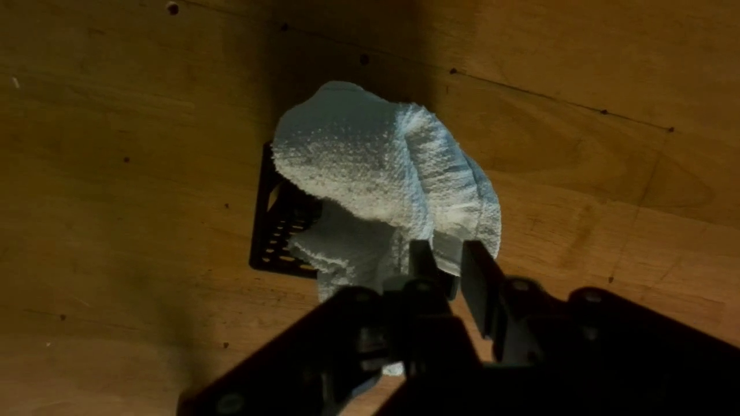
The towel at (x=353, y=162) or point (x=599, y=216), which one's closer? towel at (x=353, y=162)
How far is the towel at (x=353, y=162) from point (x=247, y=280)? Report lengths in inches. 9.2
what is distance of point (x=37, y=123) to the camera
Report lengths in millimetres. 360
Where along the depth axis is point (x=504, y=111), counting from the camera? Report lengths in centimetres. 38.1
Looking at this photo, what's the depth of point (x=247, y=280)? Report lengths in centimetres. 40.9
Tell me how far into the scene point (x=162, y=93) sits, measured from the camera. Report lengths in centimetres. 36.0
